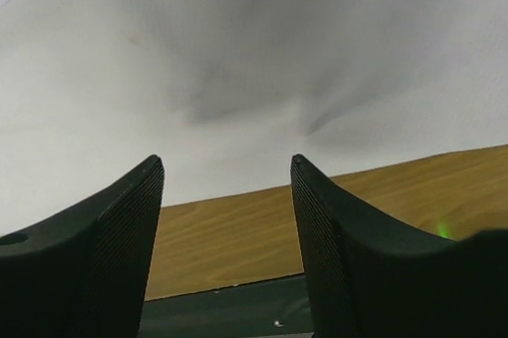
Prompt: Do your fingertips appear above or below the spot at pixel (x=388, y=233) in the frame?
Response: In the frame, the fingertips are above the spot at pixel (x=388, y=233).

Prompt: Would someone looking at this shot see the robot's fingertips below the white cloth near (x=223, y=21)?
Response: Yes.

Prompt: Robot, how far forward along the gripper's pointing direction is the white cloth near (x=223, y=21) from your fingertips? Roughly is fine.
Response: 2cm along the approach axis.

